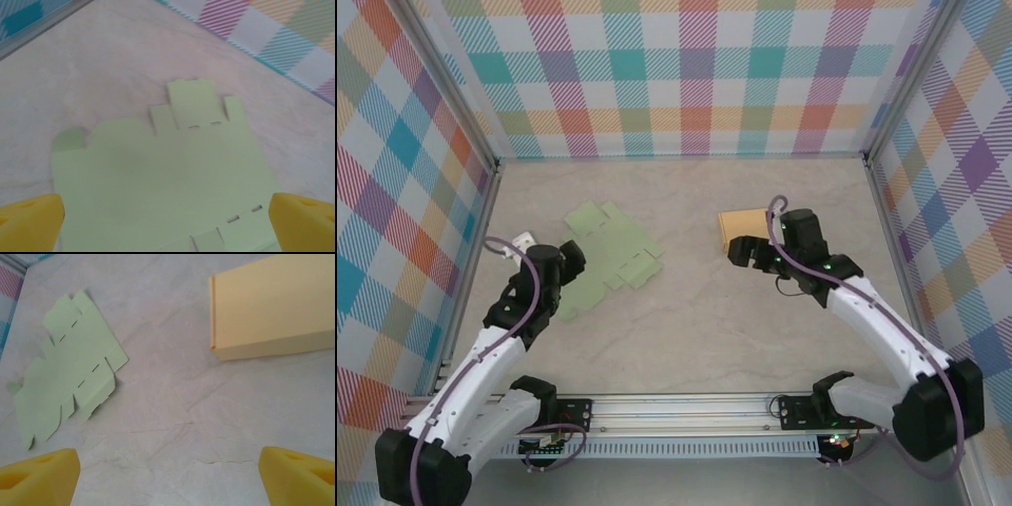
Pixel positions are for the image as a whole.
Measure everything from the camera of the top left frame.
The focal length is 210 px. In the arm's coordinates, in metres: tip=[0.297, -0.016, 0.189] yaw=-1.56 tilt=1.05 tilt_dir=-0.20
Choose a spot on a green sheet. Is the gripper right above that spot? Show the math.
Green sheet: at (167, 173)
Where the gripper would land: (114, 235)
Gap right in the image ≈ 0.063 m
Gap up in the image ≈ 0.077 m
Image right, in the arm's axes = (cos(yaw), sin(yaw)) = (cos(-1.56), sin(-1.56)) = (0.011, -1.000)
Image up, in the arm's axes = (-sin(yaw), cos(yaw)) = (1.000, 0.011)
Move = gap right × image right + gap up × image up = 0.063 × (0.011, -1.000) + 0.077 × (1.000, 0.011) = (0.078, -0.062) m
Goal = tip + move = (0.297, -0.016) + (0.078, -0.062) = (0.375, -0.078) m
Length of the move = √(0.078² + (-0.062)²) = 0.100 m
Lined up (within 0.02 m)? 0.100 ≥ 0.02, so no
